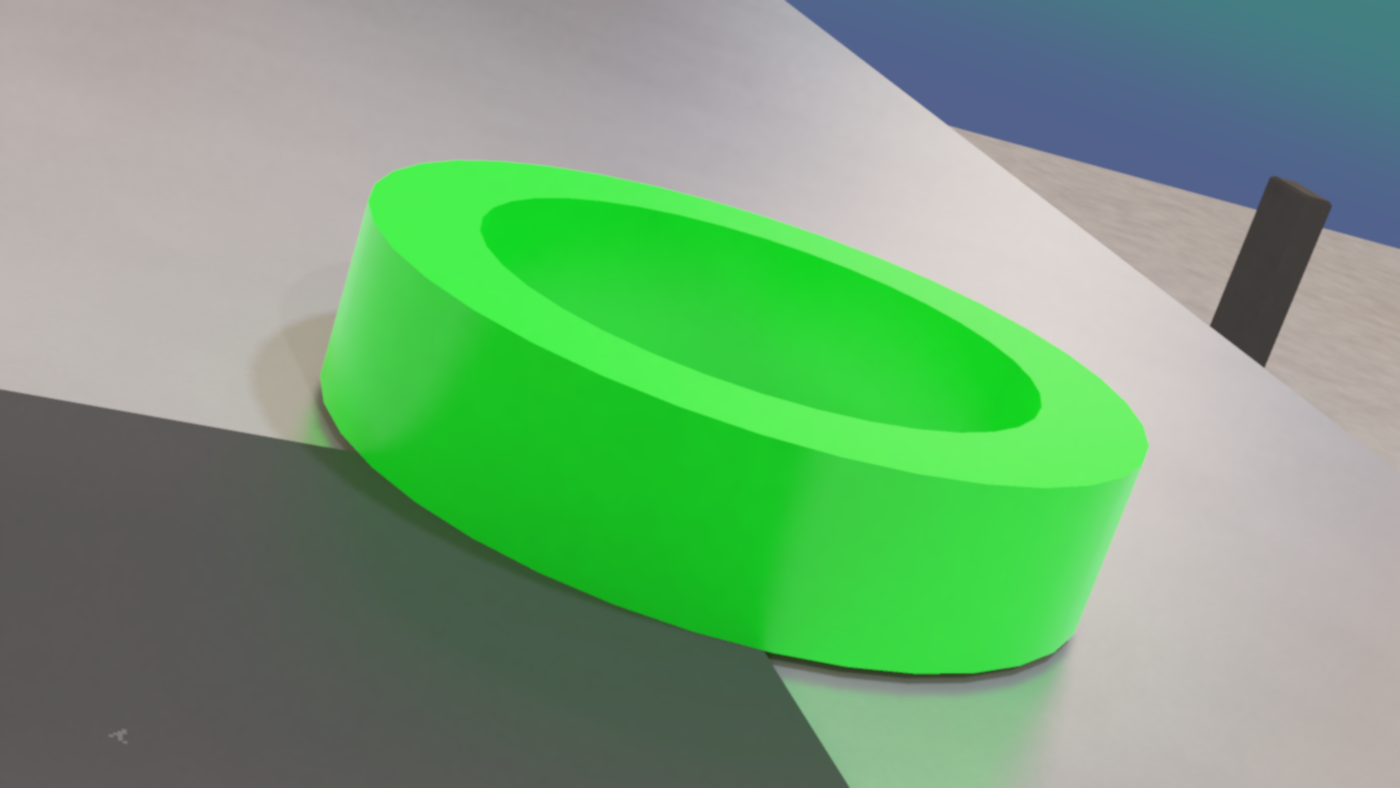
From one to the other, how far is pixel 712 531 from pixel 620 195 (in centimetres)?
9.2

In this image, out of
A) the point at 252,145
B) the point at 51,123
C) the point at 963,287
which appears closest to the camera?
the point at 51,123

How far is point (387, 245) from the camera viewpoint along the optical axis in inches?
9.90

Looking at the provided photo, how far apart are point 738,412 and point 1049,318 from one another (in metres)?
0.221

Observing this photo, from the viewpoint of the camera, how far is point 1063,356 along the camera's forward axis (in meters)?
0.303

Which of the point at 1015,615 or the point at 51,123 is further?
the point at 51,123

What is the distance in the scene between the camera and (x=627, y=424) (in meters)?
0.230

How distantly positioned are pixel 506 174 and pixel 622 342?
66 millimetres

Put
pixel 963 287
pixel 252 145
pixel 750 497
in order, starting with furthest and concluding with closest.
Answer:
pixel 963 287 > pixel 252 145 > pixel 750 497

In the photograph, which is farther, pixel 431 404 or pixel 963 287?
pixel 963 287

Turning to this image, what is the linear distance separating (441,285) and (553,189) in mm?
62

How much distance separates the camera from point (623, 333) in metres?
0.315

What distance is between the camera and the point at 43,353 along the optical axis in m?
0.255

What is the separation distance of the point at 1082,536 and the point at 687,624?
51mm

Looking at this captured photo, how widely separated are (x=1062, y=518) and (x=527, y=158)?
8.19 inches

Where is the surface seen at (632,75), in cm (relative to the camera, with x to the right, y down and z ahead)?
(-1.8, -8.3, 55.6)

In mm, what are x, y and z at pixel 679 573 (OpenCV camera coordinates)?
(-2, 20, 233)

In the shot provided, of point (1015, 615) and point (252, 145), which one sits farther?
point (252, 145)

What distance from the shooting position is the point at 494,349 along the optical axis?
0.236m

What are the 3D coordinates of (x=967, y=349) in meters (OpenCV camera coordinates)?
(0.038, -0.006, 0.301)

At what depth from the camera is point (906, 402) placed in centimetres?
30.9

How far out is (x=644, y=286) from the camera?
313mm

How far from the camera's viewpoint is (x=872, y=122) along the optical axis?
1.985 ft
